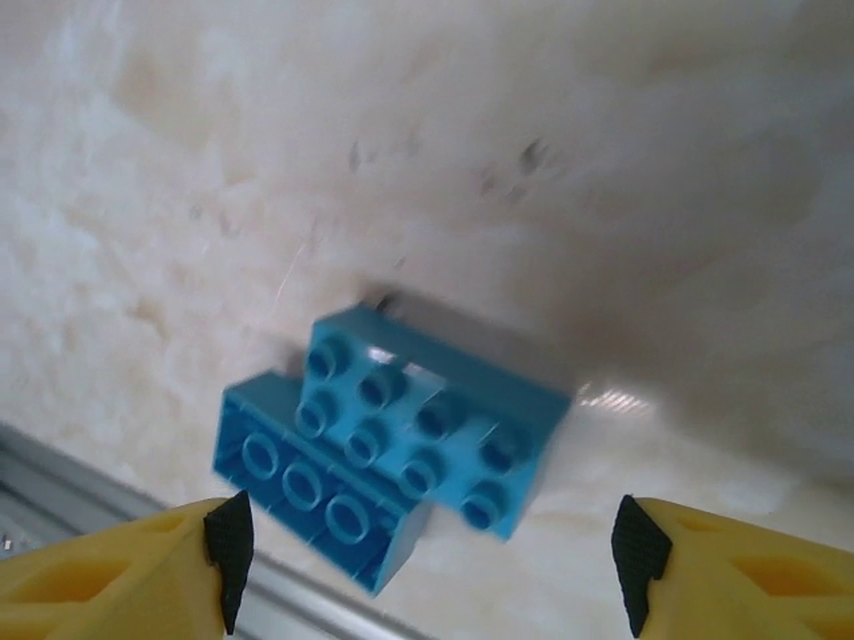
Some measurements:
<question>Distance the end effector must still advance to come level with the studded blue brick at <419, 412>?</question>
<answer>2.9 centimetres</answer>
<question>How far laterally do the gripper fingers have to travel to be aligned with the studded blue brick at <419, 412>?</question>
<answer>Left: 0.2 centimetres</answer>
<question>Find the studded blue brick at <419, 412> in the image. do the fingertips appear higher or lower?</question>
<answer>Lower</answer>
